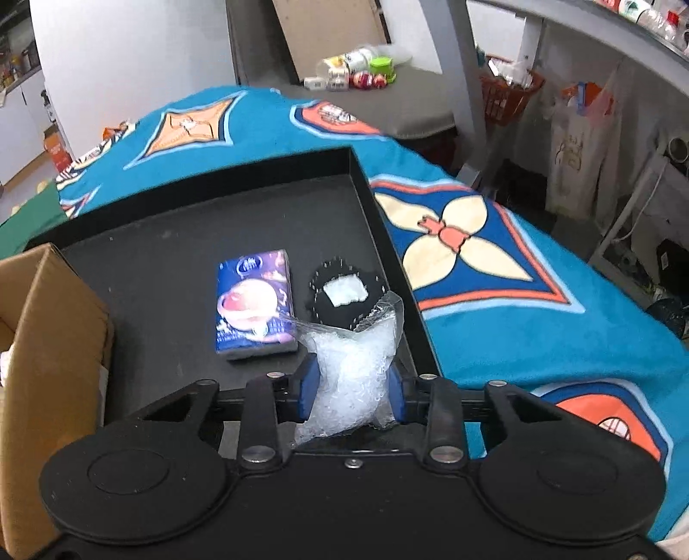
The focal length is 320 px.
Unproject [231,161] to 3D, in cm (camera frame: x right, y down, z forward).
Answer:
(-13.9, -13.8, 32.7)

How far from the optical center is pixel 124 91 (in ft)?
2.955

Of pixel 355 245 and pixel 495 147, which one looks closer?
pixel 355 245

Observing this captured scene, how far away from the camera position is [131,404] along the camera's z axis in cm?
16.4

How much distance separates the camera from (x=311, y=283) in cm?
21.2

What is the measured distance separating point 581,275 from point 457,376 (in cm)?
15.4

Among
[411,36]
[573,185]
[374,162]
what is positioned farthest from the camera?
[411,36]

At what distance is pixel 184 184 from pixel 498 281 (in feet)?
0.906

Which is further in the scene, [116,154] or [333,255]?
[116,154]

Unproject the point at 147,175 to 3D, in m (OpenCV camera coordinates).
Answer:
(-0.261, -0.137, 0.329)

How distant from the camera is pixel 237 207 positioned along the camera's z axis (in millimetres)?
263

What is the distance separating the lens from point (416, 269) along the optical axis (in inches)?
9.08

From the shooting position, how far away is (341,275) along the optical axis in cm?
20.9

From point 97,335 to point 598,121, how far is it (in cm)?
65.4

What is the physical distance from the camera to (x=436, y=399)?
0.080 metres

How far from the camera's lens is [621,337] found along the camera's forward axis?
7.35 inches

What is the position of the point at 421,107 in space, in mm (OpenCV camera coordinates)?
(113, -295, 473)

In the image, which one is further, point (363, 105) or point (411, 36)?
point (411, 36)

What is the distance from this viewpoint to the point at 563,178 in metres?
0.449

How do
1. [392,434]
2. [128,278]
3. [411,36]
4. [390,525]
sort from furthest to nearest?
[411,36]
[128,278]
[392,434]
[390,525]

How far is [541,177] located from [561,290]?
527 millimetres

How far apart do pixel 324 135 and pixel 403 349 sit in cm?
26.6

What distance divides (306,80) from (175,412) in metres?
0.644
